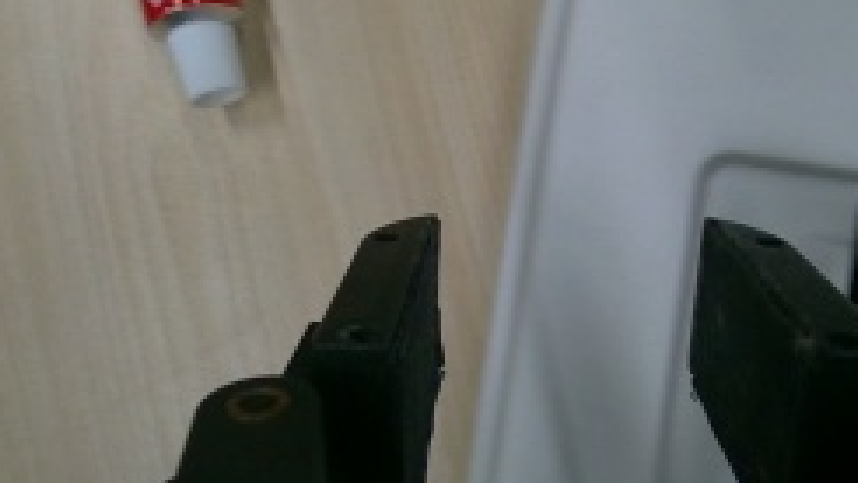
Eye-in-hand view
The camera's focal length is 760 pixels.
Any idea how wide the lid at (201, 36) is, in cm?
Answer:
1.5 cm.
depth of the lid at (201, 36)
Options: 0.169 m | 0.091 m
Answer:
0.169 m
